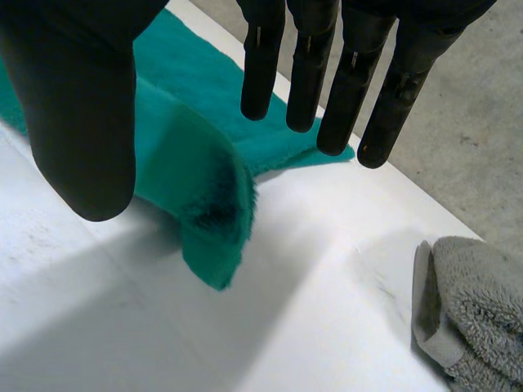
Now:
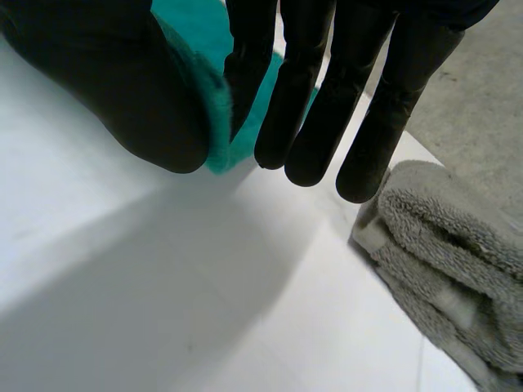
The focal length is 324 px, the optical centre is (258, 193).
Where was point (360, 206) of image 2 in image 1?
[411, 295]
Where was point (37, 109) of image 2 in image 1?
[70, 218]
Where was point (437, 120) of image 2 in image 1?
[460, 184]
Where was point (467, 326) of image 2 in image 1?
out of view
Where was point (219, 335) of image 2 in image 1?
out of view
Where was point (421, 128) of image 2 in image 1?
[444, 192]
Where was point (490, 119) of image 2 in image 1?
[517, 183]
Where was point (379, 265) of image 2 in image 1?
[456, 382]
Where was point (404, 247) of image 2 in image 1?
[487, 361]
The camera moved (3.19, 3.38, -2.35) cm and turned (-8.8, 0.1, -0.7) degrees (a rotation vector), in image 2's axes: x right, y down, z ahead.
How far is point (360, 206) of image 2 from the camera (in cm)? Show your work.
Match in image 1: (411, 295)
Lens distortion: small
Without the rotation = (411, 295) rotated by (8.8, -0.1, 0.7) degrees = (404, 244)
Parallax in x = 404 - 360 = 44 px
Pixels from centre = 404 - 258 = 146 px
Depth = (focal length · move right - pixels from centre · move ahead) / parallax = (324 · 3.19 - 146 · (-2.35)) / 44 = (1033.56 - (-343.1)) / 44 = 1376.66 / 44 = 31.3 cm
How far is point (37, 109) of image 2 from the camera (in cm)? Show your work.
Match in image 1: (70, 218)
Lens distortion: small
Without the rotation = (70, 218) rotated by (8.8, -0.1, 0.7) degrees = (69, 166)
Parallax in y = 166 - 109 = 57 px
Pixels from centre = 166 - 193 = -27 px
Depth = (focal length · move down - pixels from centre · move ahead) / parallax = (324 · 3.38 - (-27) · (-2.35)) / 57 = (1095.12 - 63.45) / 57 = 1031.67 / 57 = 18.1 cm
